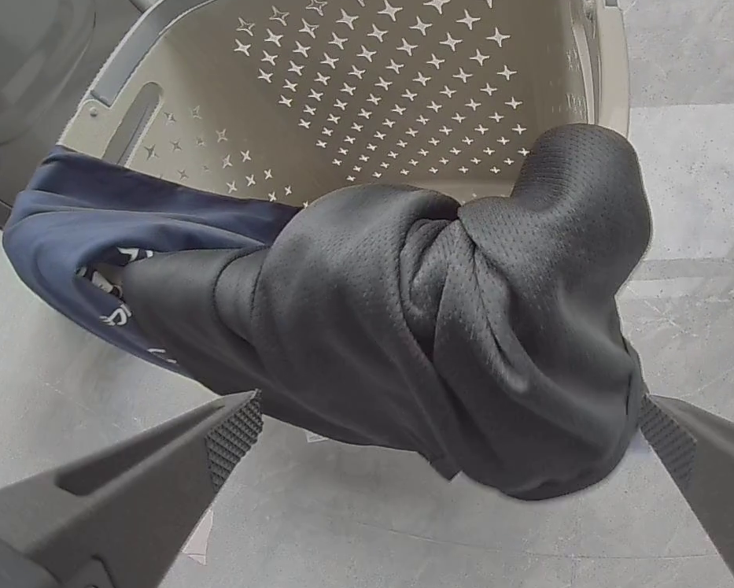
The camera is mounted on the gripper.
Determine the additional camera distance of the spot at pixel [462, 110] over the spot at pixel [274, 347]. Report lengths in metres. Number only.
0.223
what is the distance from camera to the spot at pixel [396, 75] minus the distance to the spot at pixel [156, 348]
Report lengths in metres. Number only.
0.091
Is the spot at pixel [130, 405] out past 1 m from the camera? Reply YES or NO.
NO
